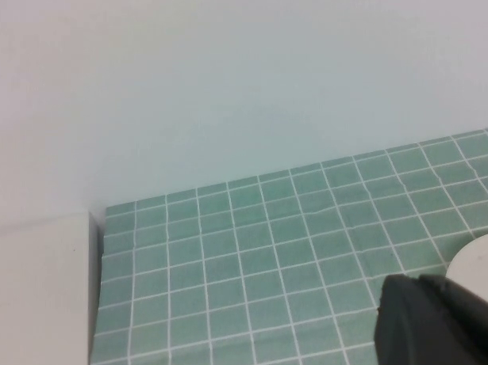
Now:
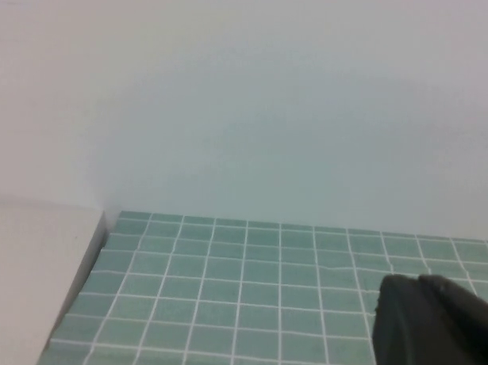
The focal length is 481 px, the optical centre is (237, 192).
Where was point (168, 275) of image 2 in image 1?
[171, 265]
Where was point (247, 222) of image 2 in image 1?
[227, 183]
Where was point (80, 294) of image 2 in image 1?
[99, 309]
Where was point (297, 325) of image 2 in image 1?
[298, 283]
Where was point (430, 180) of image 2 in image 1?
[387, 99]
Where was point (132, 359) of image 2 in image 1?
[167, 361]
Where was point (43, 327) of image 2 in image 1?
[79, 355]
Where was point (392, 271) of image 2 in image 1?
[371, 199]
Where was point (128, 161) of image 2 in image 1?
[95, 166]
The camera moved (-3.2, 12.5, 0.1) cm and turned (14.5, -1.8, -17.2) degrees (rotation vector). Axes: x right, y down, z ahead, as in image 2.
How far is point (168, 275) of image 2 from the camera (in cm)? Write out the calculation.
In image 1: (171, 265)
Lens distortion: small
Corrected for the turn = (171, 265) rotated by (-14.5, 1.8, 17.2) degrees = (143, 372)
Shift in y = 372 - 275 = 97 px
Pixels from centre = 372 - 192 = 180 px
Depth = (focal length * move down - pixels from centre * move ahead) / shift = (481 * 12.5 - 180 * 0.1) / 97 = (6012.5 - 18) / 97 = 5994.5 / 97 = 61.8 cm
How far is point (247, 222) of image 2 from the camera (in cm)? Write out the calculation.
In image 1: (227, 183)
Lens distortion: small
Corrected for the turn = (227, 183) rotated by (-14.5, 1.8, 17.2) degrees = (227, 305)
Shift in y = 305 - 222 = 83 px
Pixels from centre = 305 - 192 = 113 px
Depth = (focal length * move down - pixels from centre * move ahead) / shift = (481 * 12.5 - 113 * 0.1) / 83 = (6012.5 - 11.3) / 83 = 6001.2 / 83 = 72.3 cm
